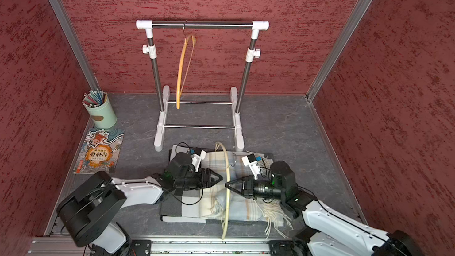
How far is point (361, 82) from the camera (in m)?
0.90
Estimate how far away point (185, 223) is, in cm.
81.6
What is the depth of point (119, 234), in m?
0.62
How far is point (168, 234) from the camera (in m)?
0.80
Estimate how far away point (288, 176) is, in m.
0.63
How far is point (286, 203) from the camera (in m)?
0.65
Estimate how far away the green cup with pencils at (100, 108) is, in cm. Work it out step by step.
True size: about 11.3 cm
Opposite edges: (89, 114), (111, 103)
Apparent size = sqrt((111 - 89)^2 + (114 - 103)^2) = 25 px
Focal length: about 220 px
Depth = focal length * true size / apparent size = 220 * 11.3 / 25 = 99.4 cm
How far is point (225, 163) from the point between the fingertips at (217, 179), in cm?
7.1
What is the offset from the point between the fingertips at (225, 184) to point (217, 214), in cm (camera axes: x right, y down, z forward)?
-3.1, 10.8, 0.7
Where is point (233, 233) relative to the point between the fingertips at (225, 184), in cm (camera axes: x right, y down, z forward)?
2.9, 17.9, 1.5
